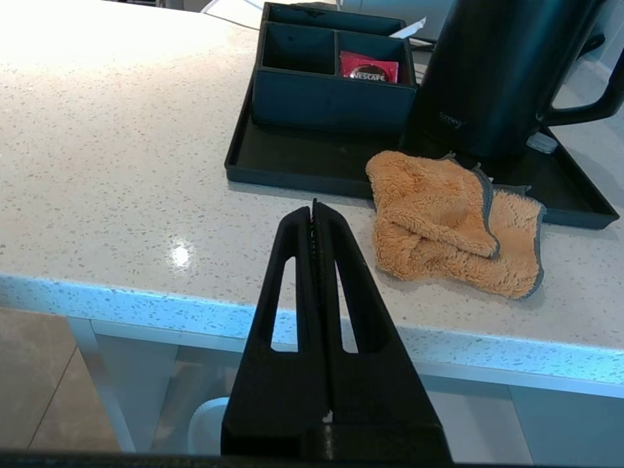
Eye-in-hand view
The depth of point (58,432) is 94.0 cm.
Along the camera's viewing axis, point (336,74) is 39.6 cm out.
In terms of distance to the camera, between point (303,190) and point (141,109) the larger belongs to point (141,109).
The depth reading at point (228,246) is 29.1 cm.
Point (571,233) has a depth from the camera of 36.9 cm.
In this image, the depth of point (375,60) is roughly 46.3 cm.
